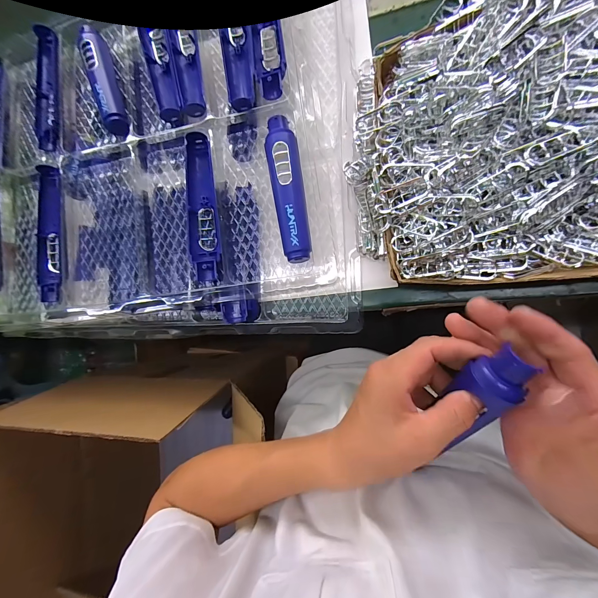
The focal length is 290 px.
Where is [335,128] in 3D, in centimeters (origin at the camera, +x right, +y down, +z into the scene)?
(4.4, -20.4, 35.1)

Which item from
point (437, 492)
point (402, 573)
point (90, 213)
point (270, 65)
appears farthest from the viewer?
point (90, 213)

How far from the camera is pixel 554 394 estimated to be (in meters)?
0.178

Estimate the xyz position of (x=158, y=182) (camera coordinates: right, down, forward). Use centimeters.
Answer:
(-18.1, -15.0, 37.7)

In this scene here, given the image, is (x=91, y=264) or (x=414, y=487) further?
(x=91, y=264)

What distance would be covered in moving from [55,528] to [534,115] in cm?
95.7

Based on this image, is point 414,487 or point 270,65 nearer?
point 414,487

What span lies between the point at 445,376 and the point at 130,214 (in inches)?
15.91

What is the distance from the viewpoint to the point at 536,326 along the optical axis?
0.660 feet

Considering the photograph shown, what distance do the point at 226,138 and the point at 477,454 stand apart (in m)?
0.460

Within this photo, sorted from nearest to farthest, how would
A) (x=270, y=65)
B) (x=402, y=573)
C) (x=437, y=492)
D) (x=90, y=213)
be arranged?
(x=402, y=573) < (x=437, y=492) < (x=270, y=65) < (x=90, y=213)

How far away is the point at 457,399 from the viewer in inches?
8.55

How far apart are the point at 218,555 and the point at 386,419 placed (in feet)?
0.722

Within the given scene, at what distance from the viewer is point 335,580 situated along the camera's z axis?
0.224m

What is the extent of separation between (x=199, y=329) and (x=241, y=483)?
191mm

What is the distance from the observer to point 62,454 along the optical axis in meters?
0.586

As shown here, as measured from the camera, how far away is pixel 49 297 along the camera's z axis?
36.7 centimetres

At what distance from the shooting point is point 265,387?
0.787 m

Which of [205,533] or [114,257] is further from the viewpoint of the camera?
[114,257]

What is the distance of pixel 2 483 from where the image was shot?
1.635 feet

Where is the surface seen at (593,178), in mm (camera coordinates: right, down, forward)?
(257, -105, 258)

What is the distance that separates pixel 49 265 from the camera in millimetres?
372

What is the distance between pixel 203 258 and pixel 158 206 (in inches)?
3.88
